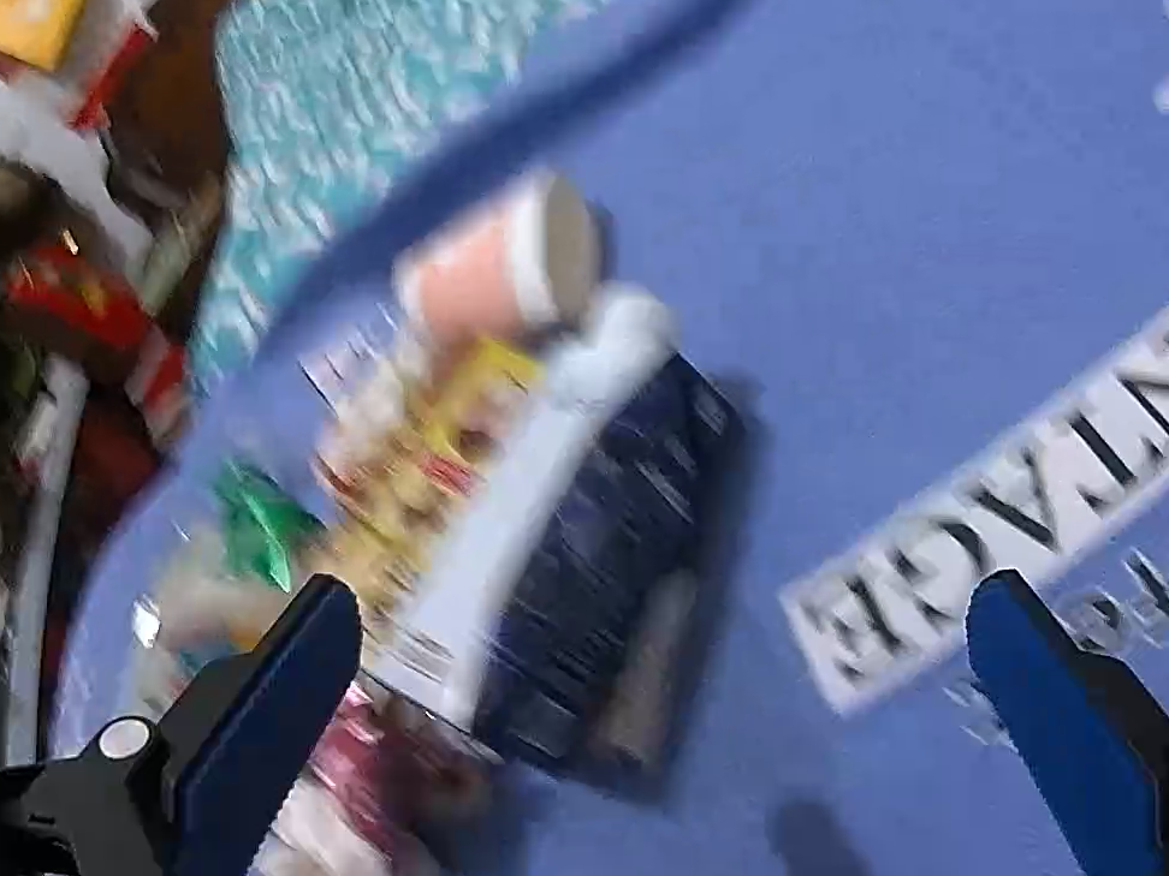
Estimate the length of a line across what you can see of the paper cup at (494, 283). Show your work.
Real size ≈ 9.3 cm
Opposite edges: (417, 329), (595, 224)
Size in the image = sqrt((595 - 417)^2 + (329 - 224)^2) = 207 px
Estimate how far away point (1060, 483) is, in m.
0.162
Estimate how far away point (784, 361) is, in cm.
23.7
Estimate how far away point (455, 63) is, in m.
0.702
